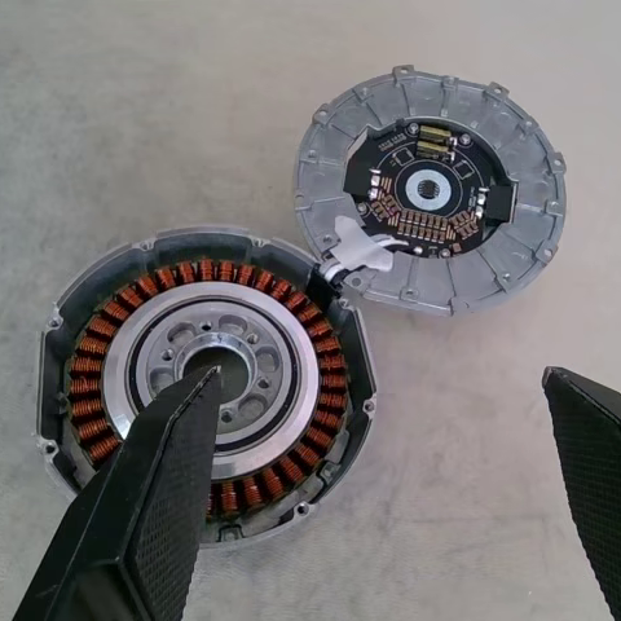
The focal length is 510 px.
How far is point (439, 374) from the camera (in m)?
0.178
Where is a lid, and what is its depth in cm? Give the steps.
Position in the image: (445, 174)
Endpoints: (297, 163), (563, 219)
Size in pixels = √((563 − 297)² + (219 − 163)²) = 272 px
True size ≈ 8.6 cm
Depth = focal length × true size ÷ size in pixels = 510 × 8.6 ÷ 272 = 16.1 cm
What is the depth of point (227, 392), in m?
0.147
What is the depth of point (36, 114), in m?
0.193
